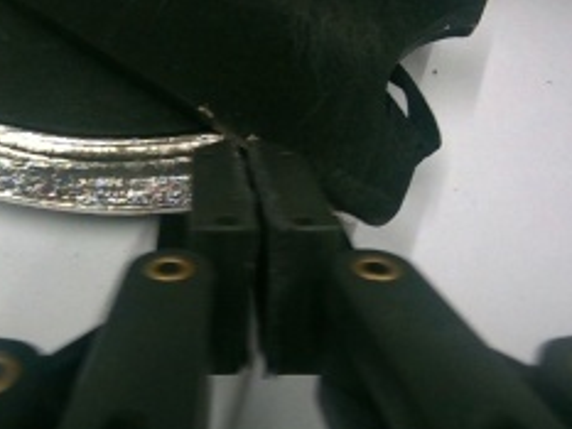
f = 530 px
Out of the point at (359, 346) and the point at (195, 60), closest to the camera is the point at (359, 346).
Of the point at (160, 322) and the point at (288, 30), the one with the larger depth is the point at (288, 30).
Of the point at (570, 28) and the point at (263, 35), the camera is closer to the point at (263, 35).
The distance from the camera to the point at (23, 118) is 0.098 meters.
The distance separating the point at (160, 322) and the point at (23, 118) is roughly 0.061 meters.
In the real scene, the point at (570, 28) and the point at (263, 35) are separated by 0.095 meters, point to point.
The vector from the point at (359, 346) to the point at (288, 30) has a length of 0.071 meters.
